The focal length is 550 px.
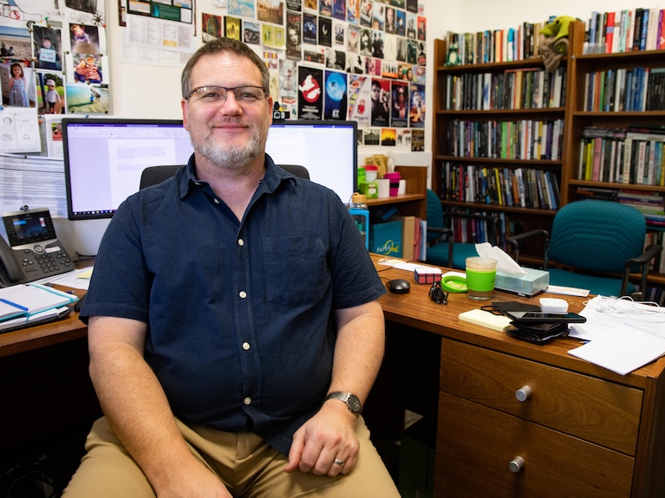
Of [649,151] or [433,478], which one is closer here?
[433,478]

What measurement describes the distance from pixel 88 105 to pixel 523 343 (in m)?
1.77

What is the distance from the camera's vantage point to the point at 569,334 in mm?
1301

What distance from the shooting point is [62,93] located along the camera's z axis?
2.02 meters

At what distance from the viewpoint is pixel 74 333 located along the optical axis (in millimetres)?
1359

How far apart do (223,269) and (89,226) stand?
1.15 meters

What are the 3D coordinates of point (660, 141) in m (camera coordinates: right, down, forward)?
(1.94, -0.64, 3.22)

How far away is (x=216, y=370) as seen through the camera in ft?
3.83

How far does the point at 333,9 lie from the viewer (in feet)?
10.2

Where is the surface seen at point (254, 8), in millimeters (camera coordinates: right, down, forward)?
(-386, -1194, 2718)

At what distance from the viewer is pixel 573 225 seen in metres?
2.92

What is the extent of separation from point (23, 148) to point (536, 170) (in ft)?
10.2

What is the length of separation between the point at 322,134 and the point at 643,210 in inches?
86.0

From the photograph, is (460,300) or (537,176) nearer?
(460,300)

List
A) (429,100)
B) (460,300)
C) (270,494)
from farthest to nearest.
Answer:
(429,100) > (460,300) > (270,494)

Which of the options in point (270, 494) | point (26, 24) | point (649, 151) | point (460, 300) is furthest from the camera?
point (649, 151)

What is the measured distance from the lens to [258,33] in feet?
9.05

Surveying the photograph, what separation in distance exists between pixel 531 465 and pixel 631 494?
0.22 meters

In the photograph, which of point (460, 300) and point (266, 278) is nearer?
point (266, 278)

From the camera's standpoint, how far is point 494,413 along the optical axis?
135cm

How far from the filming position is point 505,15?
154 inches

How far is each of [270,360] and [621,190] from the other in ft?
9.79

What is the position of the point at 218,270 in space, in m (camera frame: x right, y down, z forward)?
(-0.25, 0.05, 1.21)
